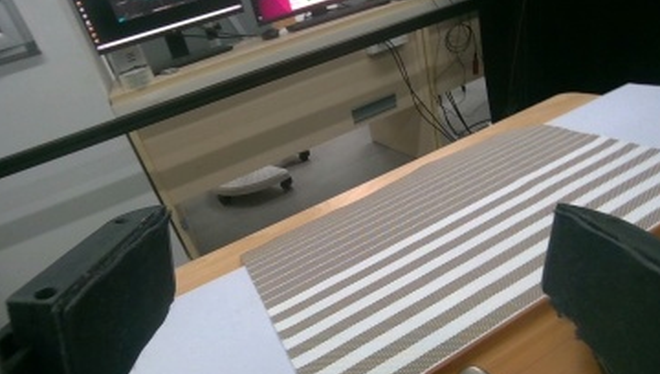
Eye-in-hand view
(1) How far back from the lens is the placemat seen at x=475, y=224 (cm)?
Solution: Approximately 40.6 cm
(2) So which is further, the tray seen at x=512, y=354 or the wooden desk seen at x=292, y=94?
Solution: The wooden desk
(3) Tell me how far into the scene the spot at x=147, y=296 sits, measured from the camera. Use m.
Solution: Approximately 0.079 m
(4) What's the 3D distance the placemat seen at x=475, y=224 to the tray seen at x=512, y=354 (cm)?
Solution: Approximately 16.2 cm
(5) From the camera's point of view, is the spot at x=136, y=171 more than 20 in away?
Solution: Yep
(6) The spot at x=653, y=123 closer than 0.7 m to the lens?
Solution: Yep
